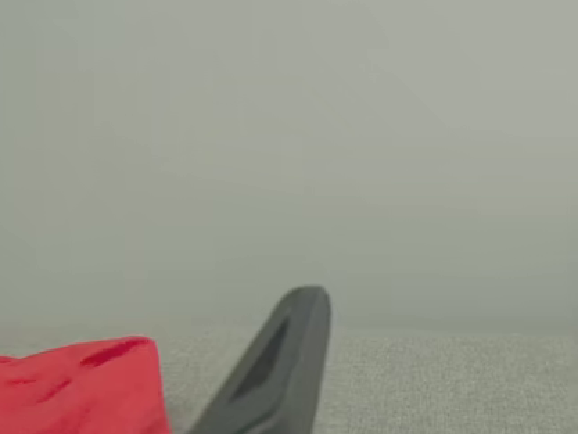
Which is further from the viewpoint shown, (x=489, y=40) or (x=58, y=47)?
(x=58, y=47)

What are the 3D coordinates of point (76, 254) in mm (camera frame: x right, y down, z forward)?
(-212, 42, 786)

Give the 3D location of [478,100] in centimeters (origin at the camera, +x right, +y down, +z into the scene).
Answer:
(17.4, -11.0, 62.3)

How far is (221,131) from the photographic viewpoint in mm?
697

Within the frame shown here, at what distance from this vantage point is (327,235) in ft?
2.324

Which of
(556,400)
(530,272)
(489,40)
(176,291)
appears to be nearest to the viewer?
(556,400)

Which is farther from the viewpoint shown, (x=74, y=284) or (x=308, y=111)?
(x=74, y=284)

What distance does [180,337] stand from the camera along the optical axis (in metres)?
0.449

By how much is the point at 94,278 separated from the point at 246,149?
226 mm

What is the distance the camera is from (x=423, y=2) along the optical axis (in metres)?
0.607

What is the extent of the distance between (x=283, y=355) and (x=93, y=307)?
745 millimetres

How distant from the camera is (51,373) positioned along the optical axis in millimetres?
344

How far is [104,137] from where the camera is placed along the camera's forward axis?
729 mm

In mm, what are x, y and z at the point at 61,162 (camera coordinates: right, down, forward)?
(-214, -50, 751)

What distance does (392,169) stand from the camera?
0.668 m

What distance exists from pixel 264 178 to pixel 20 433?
43.6 centimetres

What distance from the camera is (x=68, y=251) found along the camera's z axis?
78.7 centimetres

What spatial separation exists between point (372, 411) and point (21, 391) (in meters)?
0.158

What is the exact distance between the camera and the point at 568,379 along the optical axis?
35.1 centimetres

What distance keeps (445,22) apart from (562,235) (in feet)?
0.772

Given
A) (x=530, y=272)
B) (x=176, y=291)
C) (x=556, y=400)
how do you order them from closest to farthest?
(x=556, y=400), (x=530, y=272), (x=176, y=291)

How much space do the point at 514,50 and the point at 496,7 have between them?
41 mm

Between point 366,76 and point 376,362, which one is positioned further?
point 366,76
